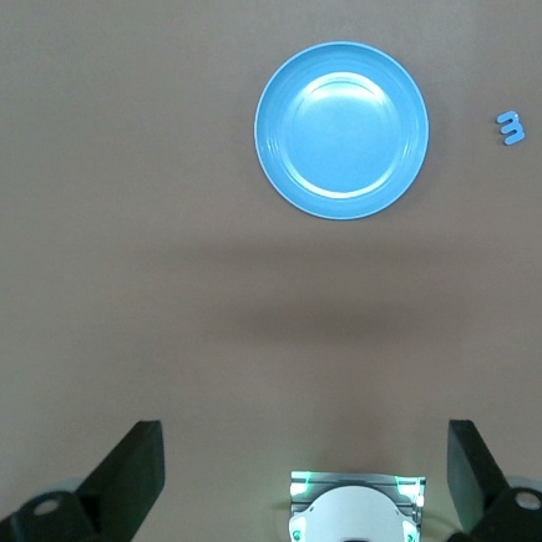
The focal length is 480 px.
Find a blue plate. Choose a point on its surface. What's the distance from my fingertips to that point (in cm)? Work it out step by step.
Where the fingertips would meet: pixel (307, 430), depth ≈ 16.4 cm
Blue plate: pixel (340, 125), depth ≈ 56.3 cm
Forward = object depth - fingertip depth = 56.3 - 16.4 = 39.9 cm
Right of the fingertips ≈ 1.4 cm
Down from the fingertips ≈ -20.6 cm
Total distance = √(forward² + right² + down²) = √(39.9² + 1.4² + (-20.6)²) = 44.9 cm
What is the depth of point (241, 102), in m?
0.561
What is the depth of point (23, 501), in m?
0.698
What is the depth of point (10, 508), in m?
0.701
